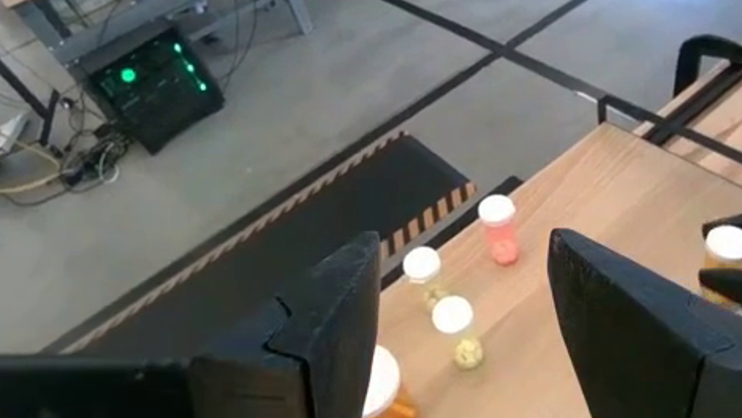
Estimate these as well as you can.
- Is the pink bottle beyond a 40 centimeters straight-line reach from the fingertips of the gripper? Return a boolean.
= False
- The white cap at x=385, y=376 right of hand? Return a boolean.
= False
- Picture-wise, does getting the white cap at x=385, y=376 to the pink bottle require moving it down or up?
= up
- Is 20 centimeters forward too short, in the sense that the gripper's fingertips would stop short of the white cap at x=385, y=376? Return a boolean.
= False
